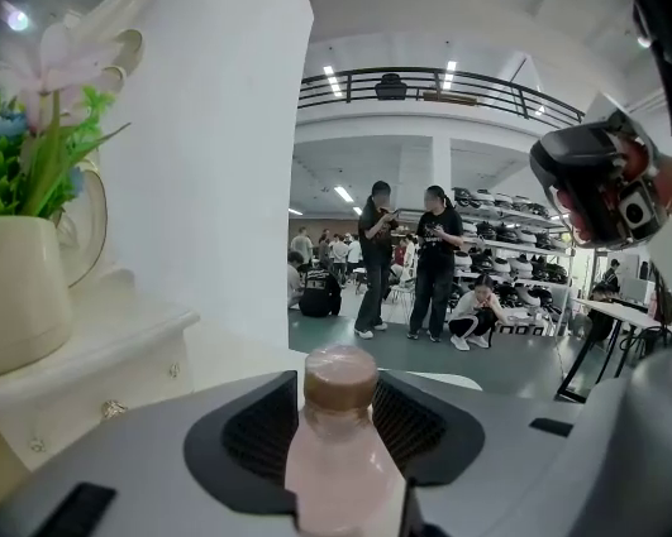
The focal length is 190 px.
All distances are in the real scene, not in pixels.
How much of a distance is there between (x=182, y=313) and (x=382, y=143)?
2897 mm

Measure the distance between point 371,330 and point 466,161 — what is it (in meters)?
2.89

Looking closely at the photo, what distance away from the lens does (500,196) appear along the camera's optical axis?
1.89m

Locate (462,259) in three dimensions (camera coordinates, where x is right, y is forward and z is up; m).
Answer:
(1.574, 2.117, 0.125)

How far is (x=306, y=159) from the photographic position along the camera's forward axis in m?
3.08

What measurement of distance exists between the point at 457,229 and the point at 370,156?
1.95m

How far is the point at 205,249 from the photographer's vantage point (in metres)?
0.31

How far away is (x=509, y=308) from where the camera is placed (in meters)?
2.00

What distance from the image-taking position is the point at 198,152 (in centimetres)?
25.8

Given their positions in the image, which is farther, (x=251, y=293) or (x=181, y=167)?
(x=251, y=293)

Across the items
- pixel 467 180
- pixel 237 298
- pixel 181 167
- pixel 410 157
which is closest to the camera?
pixel 181 167

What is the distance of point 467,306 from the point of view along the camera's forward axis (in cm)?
160.5

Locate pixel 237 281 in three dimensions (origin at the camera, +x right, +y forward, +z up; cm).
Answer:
(-21.7, 39.4, -2.6)

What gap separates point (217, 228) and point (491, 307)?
6.842 ft

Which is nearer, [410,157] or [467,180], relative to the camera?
[410,157]

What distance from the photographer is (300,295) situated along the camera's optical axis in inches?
102.19

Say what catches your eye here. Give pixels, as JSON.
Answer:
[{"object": "brown cap", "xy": [341, 375]}]

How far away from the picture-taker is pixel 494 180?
9.227 ft
